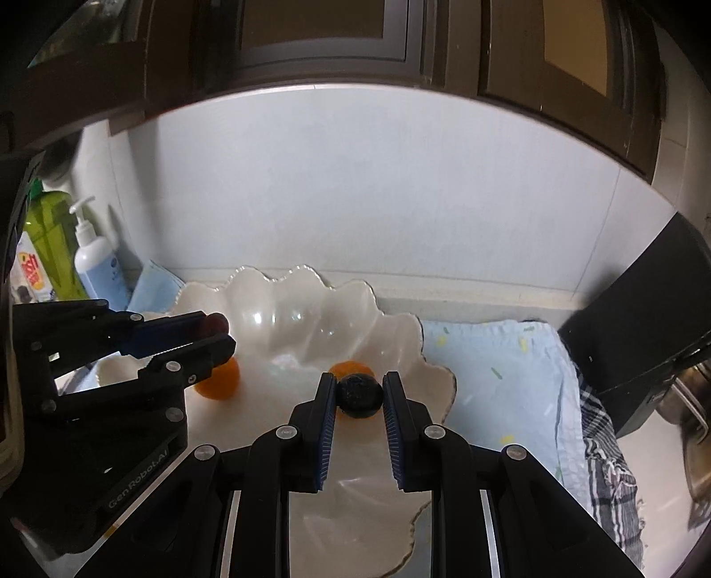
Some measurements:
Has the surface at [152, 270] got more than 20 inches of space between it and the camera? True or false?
false
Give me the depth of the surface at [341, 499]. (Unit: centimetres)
15.4 centimetres or so.
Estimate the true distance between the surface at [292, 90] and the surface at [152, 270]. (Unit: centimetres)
Approximately 25.7 centimetres.
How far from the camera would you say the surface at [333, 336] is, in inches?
Looks like 9.9 inches.
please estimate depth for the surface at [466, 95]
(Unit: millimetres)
210 millimetres.
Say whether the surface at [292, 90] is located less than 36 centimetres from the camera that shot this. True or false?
true
